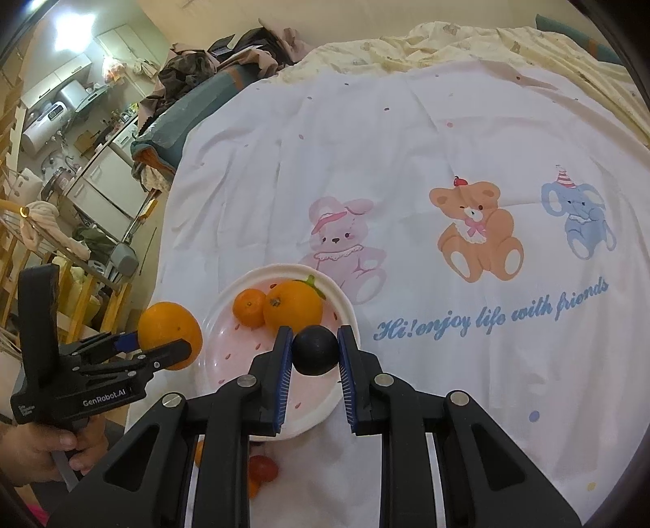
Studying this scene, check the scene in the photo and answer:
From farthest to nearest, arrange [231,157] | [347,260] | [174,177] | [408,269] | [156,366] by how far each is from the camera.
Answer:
[231,157]
[174,177]
[347,260]
[408,269]
[156,366]

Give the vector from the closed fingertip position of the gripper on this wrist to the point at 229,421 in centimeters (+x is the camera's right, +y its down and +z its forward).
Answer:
(-2.4, 0.4, -7.3)

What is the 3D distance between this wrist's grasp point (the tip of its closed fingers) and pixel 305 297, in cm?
11.0

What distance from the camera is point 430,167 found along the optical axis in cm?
28.7

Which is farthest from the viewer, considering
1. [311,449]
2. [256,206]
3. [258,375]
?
[256,206]

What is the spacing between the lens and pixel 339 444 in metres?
0.185

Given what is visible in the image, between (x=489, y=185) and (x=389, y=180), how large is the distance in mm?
134

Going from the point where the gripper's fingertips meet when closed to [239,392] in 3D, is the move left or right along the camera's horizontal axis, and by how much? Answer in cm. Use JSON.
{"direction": "left", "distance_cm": 2.5}

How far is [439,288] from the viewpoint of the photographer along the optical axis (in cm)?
21.4

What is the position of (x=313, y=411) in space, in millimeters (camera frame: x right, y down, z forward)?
(-2, 127, 200)

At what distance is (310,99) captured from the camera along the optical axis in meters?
0.429

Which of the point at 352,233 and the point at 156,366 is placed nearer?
the point at 156,366

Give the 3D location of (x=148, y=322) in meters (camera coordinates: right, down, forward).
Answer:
(-0.148, 0.046, 0.182)

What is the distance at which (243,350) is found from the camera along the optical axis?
0.913ft

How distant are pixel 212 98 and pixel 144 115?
0.941ft

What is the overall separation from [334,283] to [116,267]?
1.916 meters

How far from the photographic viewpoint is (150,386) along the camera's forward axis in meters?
0.272

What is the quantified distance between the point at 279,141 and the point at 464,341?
460mm

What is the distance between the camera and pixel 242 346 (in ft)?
0.925

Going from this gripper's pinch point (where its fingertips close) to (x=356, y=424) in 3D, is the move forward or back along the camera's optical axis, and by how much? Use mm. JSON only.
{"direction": "back", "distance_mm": 67}

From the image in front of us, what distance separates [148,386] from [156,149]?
0.439 metres

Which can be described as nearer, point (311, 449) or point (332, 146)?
point (311, 449)

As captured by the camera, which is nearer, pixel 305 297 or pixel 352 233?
pixel 305 297

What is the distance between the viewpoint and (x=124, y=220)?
6.232ft

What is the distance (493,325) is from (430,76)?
0.573 m

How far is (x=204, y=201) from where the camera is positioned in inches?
16.61

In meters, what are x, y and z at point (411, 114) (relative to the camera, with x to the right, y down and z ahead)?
(0.168, -0.273, 0.352)
